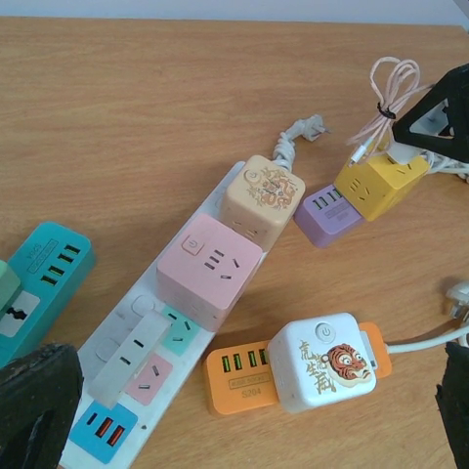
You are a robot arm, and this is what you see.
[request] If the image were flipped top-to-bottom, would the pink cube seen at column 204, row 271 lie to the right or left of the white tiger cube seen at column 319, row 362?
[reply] left
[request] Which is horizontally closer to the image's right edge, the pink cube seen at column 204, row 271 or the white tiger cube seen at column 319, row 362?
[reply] the white tiger cube
